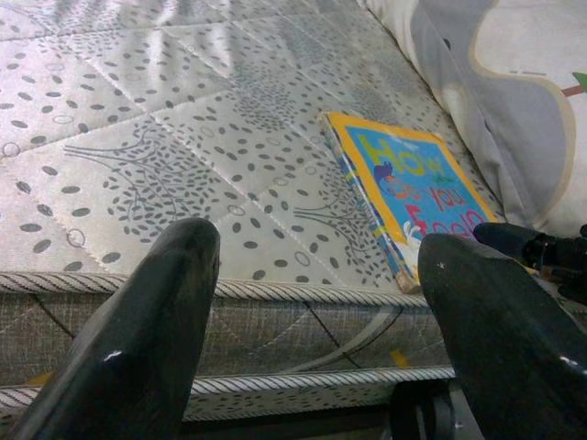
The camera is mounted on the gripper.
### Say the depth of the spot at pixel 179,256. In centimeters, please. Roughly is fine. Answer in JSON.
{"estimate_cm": 8}

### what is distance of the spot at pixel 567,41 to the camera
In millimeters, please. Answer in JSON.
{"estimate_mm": 404}

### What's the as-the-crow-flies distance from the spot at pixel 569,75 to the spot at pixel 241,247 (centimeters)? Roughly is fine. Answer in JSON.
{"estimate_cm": 38}

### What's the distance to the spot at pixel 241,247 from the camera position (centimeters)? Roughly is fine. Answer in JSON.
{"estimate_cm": 23}

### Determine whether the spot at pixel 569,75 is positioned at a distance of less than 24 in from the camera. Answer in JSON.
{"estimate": true}

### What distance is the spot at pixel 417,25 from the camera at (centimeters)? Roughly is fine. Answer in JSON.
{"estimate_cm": 57}

